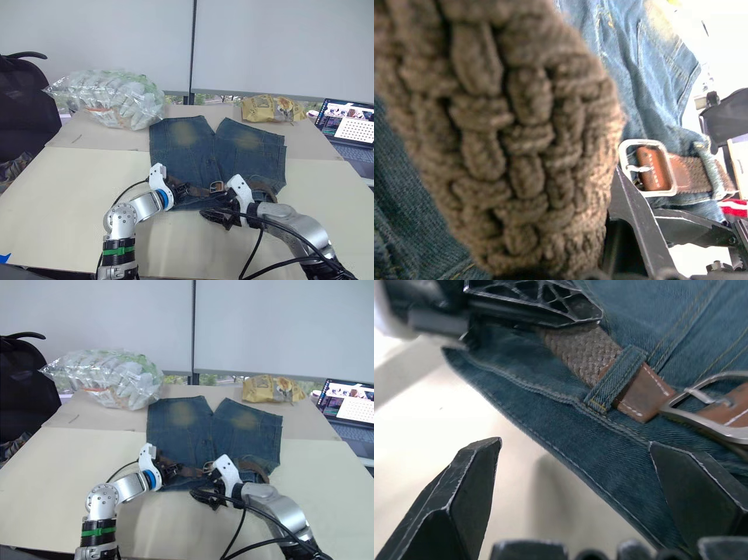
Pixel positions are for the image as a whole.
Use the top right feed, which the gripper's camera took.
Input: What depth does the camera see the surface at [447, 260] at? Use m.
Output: Roughly 0.085 m
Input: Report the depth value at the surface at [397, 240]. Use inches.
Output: Roughly 3.2 in
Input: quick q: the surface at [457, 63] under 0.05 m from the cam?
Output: Yes
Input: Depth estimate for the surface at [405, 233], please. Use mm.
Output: Roughly 83 mm
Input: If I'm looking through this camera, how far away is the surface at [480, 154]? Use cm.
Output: Roughly 4.3 cm
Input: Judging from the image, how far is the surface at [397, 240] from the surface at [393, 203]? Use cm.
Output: Roughly 1.3 cm
